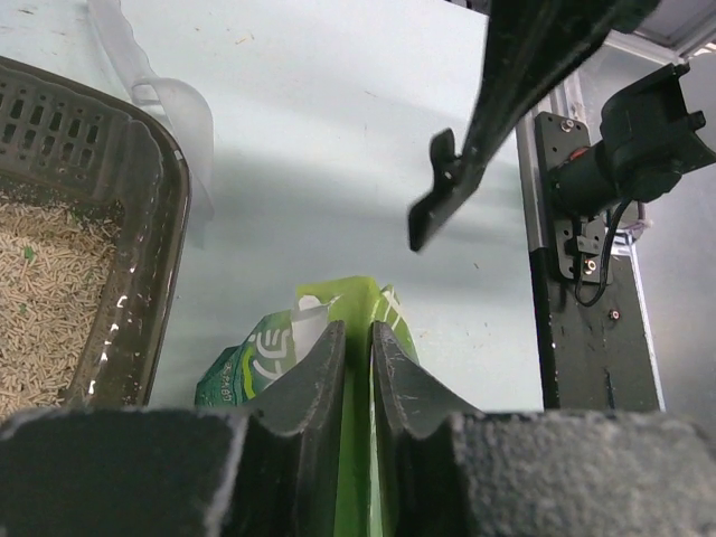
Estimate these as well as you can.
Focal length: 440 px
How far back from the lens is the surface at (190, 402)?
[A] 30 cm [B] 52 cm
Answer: A
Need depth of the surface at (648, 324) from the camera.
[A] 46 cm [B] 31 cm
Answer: A
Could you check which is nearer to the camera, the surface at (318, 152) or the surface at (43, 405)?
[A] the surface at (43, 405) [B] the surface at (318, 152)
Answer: A
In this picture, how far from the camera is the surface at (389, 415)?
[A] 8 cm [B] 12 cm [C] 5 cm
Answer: A
